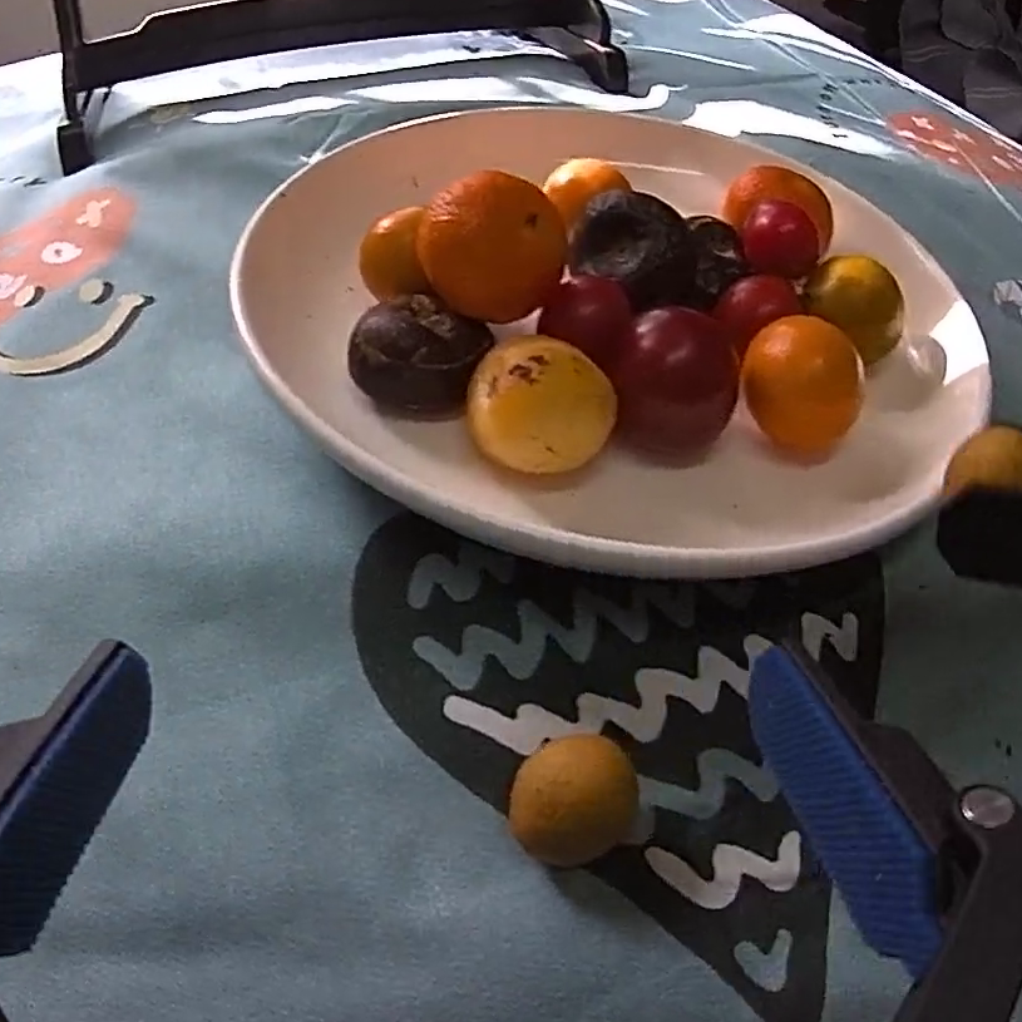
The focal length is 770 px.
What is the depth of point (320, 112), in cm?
39.7
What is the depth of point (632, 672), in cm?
17.3
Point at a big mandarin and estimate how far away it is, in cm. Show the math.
Pixel: (493, 235)
Edge pixels: (459, 179), (527, 315)
Span in pixels = √((527 - 459)² + (315 - 179)²) = 152 px
Physical span ≈ 4.3 cm
Distance from the camera = focal length × physical span / span in pixels = 770 × 4.3 / 152 = 21.8 cm
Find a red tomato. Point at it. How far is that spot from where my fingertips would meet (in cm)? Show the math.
Where the fingertips would meet: at (446, 628), depth ≈ 13.1 cm
Red tomato: at (681, 371), depth ≈ 19.7 cm
Ahead = object depth - fingertip depth = 19.7 - 13.1 = 6.6 cm
Right of the fingertips ≈ 6.2 cm
Down from the fingertips ≈ -5.0 cm
Straight-line distance = √(ahead² + right² + down²) = √(6.6² + 6.2² + (-5.0)²) = 10.3 cm
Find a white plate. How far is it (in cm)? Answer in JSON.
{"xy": [744, 512], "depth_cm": 19.9}
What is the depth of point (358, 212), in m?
0.296
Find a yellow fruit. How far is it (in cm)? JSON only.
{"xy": [576, 790], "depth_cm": 13.3}
